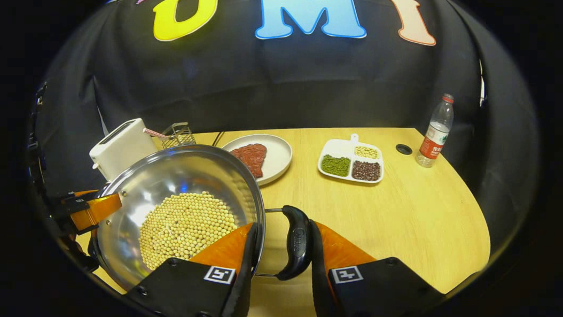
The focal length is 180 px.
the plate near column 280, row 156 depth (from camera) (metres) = 0.465
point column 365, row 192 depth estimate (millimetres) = 336
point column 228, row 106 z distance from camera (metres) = 0.587
